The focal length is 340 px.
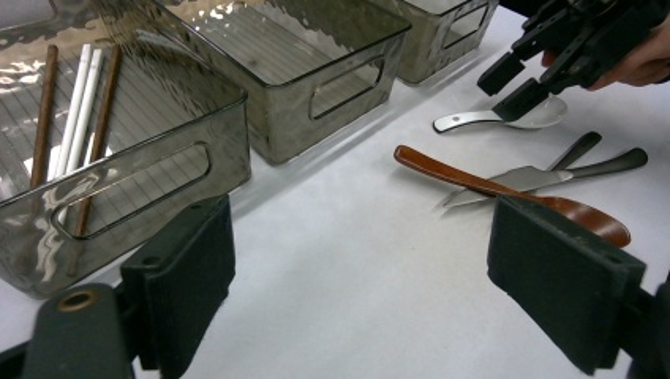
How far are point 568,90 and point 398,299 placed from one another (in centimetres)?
34.6

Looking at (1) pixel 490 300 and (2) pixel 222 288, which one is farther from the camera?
(1) pixel 490 300

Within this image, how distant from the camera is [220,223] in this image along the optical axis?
3.46 inches

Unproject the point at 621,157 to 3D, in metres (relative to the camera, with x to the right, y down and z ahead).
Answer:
(0.271, -0.031, 0.321)

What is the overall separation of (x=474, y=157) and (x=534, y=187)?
0.055m

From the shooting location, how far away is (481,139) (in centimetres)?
32.5

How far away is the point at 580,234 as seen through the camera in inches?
2.90

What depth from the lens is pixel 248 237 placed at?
0.234 metres

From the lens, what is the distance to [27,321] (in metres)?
0.186

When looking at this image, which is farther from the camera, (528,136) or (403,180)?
(528,136)

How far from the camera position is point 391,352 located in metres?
0.198

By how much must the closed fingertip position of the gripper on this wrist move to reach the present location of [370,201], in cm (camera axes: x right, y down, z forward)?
(1.8, 0.1, 15.2)

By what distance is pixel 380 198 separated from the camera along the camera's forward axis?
0.269m

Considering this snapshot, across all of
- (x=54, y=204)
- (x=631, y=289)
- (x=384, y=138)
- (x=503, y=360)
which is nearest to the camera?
(x=631, y=289)

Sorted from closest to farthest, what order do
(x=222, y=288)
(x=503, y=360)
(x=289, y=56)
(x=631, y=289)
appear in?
(x=631, y=289), (x=222, y=288), (x=503, y=360), (x=289, y=56)

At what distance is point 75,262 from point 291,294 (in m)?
0.122

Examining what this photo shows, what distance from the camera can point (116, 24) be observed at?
0.321m

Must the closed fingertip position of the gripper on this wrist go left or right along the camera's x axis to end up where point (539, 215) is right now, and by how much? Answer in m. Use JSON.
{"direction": "right", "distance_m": 0.040}

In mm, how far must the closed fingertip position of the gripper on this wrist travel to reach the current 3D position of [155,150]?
128

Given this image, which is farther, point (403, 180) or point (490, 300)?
point (403, 180)

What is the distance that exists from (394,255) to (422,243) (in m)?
0.024

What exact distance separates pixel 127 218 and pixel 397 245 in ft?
0.565

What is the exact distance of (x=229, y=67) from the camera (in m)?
0.233

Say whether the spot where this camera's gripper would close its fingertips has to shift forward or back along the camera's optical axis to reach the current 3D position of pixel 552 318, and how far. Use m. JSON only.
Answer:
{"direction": "back", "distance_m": 0.037}

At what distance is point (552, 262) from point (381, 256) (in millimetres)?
165

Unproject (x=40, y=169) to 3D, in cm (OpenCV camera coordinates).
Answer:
(-21.0, -1.4, 24.2)

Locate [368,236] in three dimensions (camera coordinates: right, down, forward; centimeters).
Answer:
(2.4, 3.3, 24.6)
